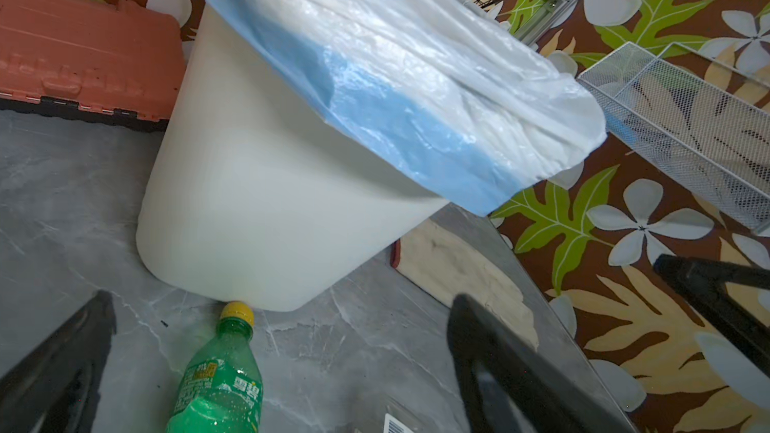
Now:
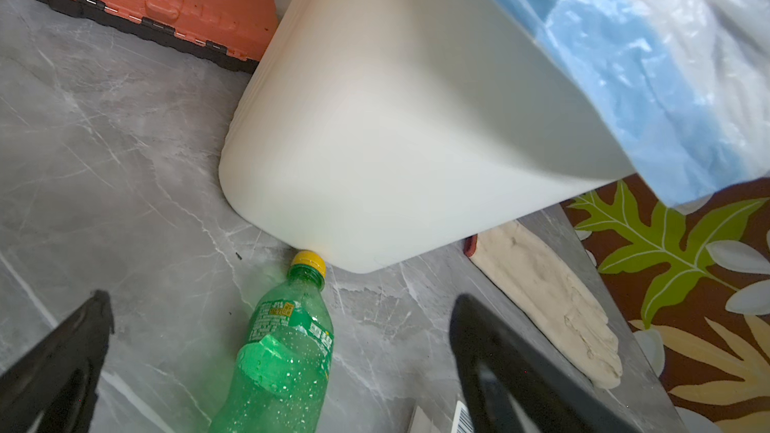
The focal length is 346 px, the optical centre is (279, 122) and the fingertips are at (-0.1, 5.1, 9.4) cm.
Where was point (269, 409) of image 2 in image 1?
out of view
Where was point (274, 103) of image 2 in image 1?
[171, 172]
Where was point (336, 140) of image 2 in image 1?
[230, 200]
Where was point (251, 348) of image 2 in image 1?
[176, 420]
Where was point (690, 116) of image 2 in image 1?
[463, 152]
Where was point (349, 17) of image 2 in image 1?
[215, 96]
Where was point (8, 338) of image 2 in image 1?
out of view
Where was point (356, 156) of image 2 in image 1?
[251, 211]
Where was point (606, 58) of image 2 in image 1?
[385, 123]
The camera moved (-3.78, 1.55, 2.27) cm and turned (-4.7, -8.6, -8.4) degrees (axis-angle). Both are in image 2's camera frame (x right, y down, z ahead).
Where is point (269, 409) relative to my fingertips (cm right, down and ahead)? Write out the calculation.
Match in image 1: out of view, so can't triangulate
Estimated depth: about 19.6 cm
Right of the camera: about -0.6 cm
Down from the camera: about 15.3 cm
Offset = (right, down, depth) - fingertips = (-0.6, 15.3, 19.6) - (-0.1, 5.1, 9.4) = (-0.5, 10.2, 10.2) cm
Between the fingers? no
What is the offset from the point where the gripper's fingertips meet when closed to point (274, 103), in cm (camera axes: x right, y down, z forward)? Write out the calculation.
Match in image 1: (171, 172)
Lens distortion: small
Corrected for the turn = (171, 172) rotated by (4.7, 8.6, 8.4) degrees = (222, 130)
Shift in x = 222 - 274 = -52 px
Pixels from centre = 222 - 279 = -57 px
Depth = (focal length * move right - pixels from centre * move ahead) / shift = (346 * (-3.78) - (-57) * 2.27) / (-52) = (-1307.88 - (-129.39)) / (-52) = -1178.49 / (-52) = 22.7 cm
Right of the camera = (x - centre x) * depth / focal length = (274 - 279) * 22.7 / 346 = -0.3 cm
Down from the camera = (y - centre y) * depth / focal length = (103 - 122) * 22.7 / 346 = -1.2 cm
Offset = (right, down, depth) - fingertips = (-0.3, -1.2, 22.7) - (-0.1, 5.1, 9.4) = (-0.2, -6.3, 13.3) cm
Between the fingers? no
